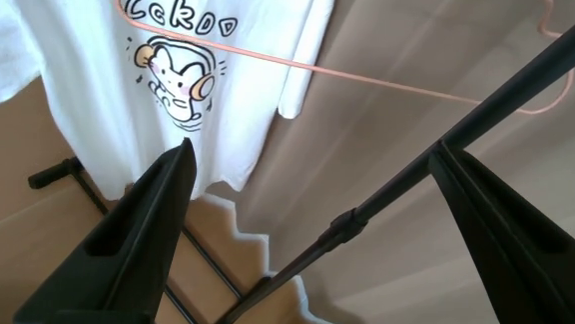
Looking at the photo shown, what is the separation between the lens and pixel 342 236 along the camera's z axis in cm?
39.2

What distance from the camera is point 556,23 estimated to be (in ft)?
1.146

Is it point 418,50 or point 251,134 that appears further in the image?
point 251,134

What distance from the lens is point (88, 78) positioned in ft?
1.613

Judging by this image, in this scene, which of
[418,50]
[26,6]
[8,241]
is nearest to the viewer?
[26,6]

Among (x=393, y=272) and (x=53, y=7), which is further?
(x=393, y=272)

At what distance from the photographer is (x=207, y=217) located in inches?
47.27

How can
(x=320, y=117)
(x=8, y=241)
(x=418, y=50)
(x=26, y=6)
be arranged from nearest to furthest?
(x=26, y=6), (x=418, y=50), (x=320, y=117), (x=8, y=241)

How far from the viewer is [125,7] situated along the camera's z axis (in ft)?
1.365

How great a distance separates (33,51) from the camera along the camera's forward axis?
1.385ft

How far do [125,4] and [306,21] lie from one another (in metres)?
0.249

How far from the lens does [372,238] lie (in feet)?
2.545

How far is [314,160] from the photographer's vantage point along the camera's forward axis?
0.801 meters

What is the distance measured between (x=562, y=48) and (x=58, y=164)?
4.403ft

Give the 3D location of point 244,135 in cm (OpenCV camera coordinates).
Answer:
(-9.3, -5.6, 69.1)

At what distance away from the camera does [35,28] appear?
0.402m

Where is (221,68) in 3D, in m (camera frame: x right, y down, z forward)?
(-0.112, -0.157, 0.547)

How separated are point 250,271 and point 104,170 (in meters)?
0.646

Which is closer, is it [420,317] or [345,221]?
[345,221]

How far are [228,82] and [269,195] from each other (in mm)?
452

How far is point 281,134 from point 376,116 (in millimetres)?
241

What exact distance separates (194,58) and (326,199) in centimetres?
45.7

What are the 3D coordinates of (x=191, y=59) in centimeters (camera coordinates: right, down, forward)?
(-14.9, -15.8, 50.1)
